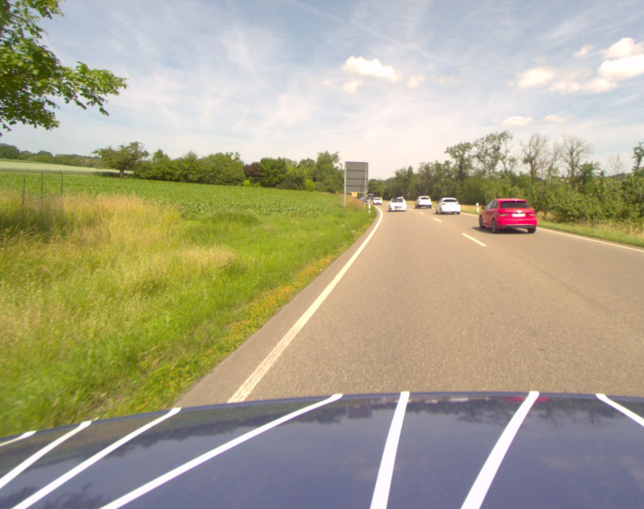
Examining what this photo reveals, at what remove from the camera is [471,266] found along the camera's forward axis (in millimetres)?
8628

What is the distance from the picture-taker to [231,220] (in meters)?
19.2

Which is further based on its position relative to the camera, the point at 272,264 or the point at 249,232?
the point at 249,232

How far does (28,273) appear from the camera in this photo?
8.14 m

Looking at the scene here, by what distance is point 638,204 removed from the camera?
22.1m

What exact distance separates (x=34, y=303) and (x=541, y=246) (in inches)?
468

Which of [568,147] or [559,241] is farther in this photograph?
[568,147]

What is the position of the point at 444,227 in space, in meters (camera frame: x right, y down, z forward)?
(6.55, -1.35, 19.28)

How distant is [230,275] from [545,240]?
1059 centimetres

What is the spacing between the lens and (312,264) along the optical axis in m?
10.2

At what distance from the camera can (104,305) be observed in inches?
272

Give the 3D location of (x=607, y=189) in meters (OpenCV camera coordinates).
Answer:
(20.11, -4.30, 22.91)

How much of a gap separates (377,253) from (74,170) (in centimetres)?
9138

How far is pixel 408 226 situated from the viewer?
68.0 feet

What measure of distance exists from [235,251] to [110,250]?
3991 mm

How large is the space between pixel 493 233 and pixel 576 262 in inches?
267

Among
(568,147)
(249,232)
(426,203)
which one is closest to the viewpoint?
(249,232)

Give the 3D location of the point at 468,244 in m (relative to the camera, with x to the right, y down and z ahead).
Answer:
(5.01, -0.27, 12.20)

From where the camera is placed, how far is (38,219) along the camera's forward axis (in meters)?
14.0

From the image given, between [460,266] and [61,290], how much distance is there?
7.49 m

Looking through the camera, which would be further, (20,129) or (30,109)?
(20,129)

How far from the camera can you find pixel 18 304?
6939 mm

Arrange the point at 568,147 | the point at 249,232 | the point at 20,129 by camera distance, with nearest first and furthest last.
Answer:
the point at 20,129 < the point at 249,232 < the point at 568,147
